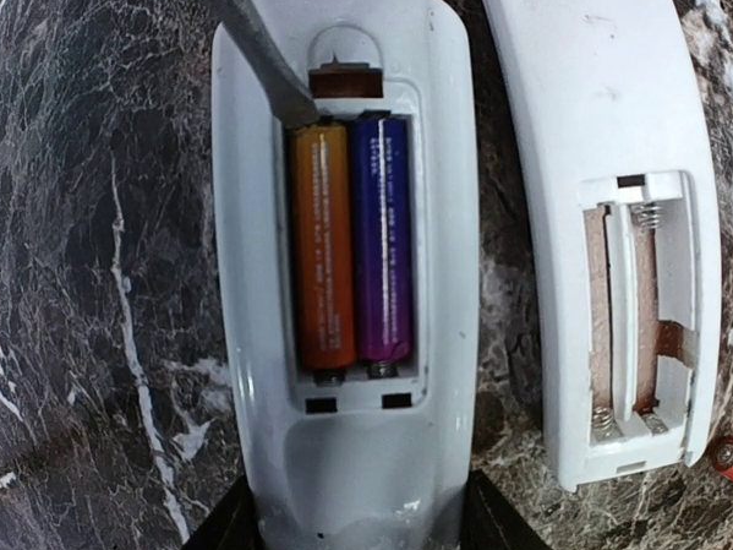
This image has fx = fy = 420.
Roughly how far is pixel (304,397) from pixel (165,326) in the actual scene? I need it in meters.
Around 0.057m.

Roughly how far is pixel (15,105) from pixel (97,360) in the actual scene? I need it in meters.
Around 0.102m.

Roughly how far is pixel (359,435) from pixel (616,348) in the actual scene? I need it in meters.
Around 0.054m.

From this vantage point, how far off is pixel (15,105)? I need it in meters.
Around 0.110m.

What is the depth value of pixel (145,323)? I need it in meters.
Around 0.109m.

